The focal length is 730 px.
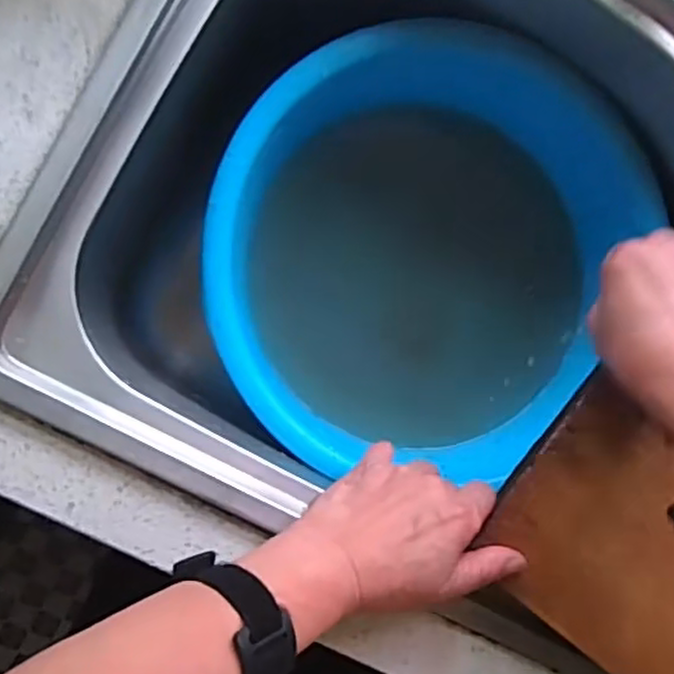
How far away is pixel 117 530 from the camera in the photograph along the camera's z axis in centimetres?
41.2

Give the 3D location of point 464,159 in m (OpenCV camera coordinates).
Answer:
(0.102, -0.140, 0.592)

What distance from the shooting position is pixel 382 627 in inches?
17.24

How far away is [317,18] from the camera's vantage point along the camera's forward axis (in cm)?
49.3

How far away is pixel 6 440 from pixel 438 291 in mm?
345

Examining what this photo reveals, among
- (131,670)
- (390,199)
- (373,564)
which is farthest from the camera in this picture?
(390,199)

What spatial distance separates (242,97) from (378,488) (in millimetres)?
287

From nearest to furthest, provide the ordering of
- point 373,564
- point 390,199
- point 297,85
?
point 373,564, point 297,85, point 390,199

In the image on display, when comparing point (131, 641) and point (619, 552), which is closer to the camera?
point (131, 641)

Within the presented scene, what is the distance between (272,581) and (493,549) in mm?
141

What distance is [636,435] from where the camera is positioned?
0.444 metres

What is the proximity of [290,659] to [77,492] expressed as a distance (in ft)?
0.519

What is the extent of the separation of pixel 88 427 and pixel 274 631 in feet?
0.526

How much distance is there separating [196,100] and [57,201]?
12.0 centimetres

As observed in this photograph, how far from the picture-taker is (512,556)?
0.418m

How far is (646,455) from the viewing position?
0.445 m

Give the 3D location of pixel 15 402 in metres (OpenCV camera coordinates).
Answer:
(-0.177, 0.037, 0.403)

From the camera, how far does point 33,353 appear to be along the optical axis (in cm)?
41.1

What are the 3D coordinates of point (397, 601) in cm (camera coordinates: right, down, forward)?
(3.3, 14.3, 38.5)

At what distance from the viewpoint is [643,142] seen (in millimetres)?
533

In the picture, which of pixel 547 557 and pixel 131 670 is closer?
pixel 131 670

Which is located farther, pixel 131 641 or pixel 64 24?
pixel 64 24

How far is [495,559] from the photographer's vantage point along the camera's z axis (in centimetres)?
41.4
